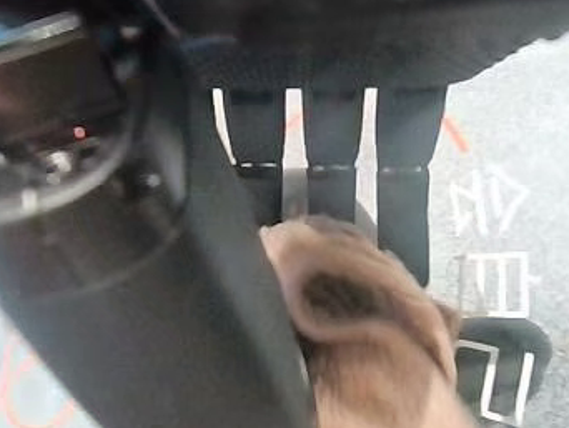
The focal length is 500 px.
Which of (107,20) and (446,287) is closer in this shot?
(107,20)

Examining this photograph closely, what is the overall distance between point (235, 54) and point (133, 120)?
18 mm

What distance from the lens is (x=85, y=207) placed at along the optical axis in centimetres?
5.2

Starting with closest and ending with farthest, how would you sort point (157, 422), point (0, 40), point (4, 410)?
point (0, 40) < point (157, 422) < point (4, 410)

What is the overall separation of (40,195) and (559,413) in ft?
1.793

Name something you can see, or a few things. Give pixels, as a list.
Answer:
- cloth (373,372)

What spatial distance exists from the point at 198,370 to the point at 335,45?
0.159 feet

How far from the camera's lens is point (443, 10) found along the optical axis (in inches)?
2.24

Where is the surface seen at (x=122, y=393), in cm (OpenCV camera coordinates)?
(-2.3, 2.6, 7.1)

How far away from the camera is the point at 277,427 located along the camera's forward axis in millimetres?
88

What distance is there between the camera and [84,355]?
2.55 inches

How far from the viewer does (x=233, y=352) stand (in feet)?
0.241

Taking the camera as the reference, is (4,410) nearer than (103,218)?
No

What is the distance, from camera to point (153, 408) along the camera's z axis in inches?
2.90

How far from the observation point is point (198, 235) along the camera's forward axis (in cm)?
6.2

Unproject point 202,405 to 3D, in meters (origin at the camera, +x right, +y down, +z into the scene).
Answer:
(-0.013, 0.030, 0.076)

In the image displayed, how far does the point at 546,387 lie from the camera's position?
0.488 m

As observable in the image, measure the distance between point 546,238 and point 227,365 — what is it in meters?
0.551
